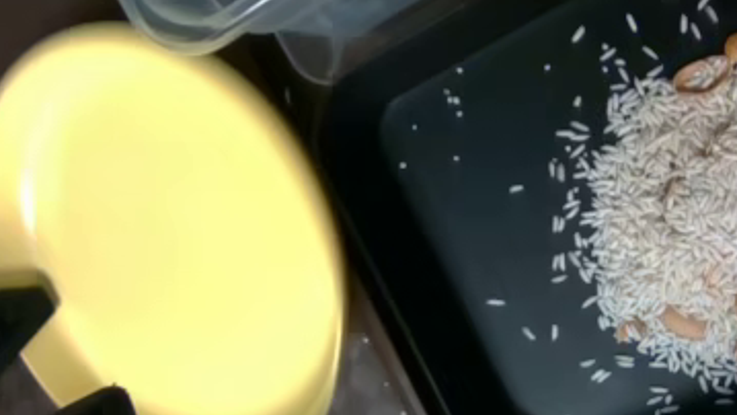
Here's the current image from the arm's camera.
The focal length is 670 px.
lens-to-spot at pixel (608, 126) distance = 236 mm
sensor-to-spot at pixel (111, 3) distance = 300 mm
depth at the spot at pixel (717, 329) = 231 mm
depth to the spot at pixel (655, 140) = 230 mm
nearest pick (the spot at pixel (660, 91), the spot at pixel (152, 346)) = the spot at pixel (660, 91)
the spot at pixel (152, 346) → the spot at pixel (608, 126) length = 220 mm
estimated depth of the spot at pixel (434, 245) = 266 mm
